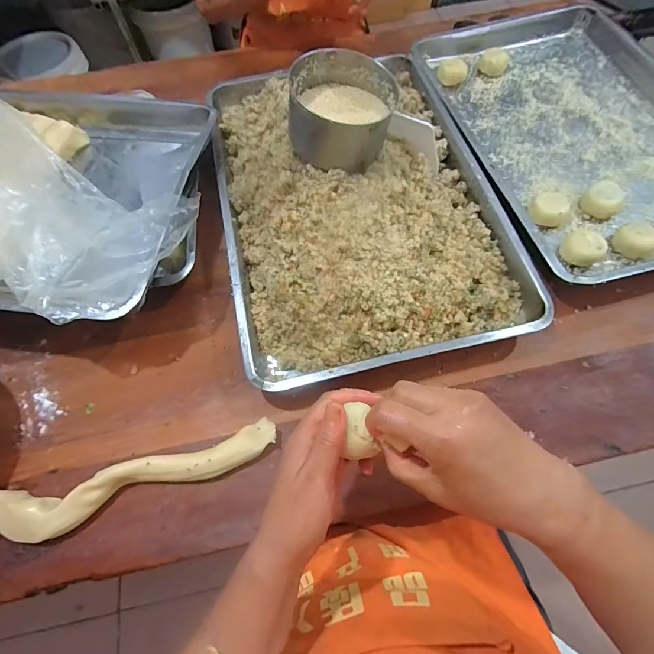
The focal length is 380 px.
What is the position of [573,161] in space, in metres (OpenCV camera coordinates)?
(0.413, -0.277, 0.640)

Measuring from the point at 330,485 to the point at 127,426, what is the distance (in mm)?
353

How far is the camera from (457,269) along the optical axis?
493 millimetres

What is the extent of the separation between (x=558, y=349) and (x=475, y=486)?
353mm

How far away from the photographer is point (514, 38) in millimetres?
779

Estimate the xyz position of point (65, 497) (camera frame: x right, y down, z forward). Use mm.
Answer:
(-343, 223, 502)

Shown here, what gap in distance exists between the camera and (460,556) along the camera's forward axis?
1.447 ft

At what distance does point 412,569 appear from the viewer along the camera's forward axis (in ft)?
1.252

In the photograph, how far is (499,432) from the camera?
0.239 metres

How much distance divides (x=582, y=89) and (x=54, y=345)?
3.281 feet

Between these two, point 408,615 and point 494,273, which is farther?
point 494,273

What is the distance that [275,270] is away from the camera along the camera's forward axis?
50.1 centimetres

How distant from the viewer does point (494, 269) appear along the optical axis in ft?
1.716

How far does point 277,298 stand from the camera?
0.502m

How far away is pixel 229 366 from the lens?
1.673 ft

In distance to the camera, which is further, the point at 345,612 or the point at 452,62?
the point at 452,62

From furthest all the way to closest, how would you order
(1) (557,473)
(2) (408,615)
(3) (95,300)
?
1. (3) (95,300)
2. (2) (408,615)
3. (1) (557,473)

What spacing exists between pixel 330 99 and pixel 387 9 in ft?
6.619

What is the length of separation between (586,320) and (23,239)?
73.1cm

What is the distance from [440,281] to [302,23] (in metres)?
0.767

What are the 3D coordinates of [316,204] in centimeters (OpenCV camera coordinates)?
(-1.4, -16.4, 51.1)

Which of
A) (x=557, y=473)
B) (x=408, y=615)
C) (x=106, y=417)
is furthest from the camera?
(x=106, y=417)
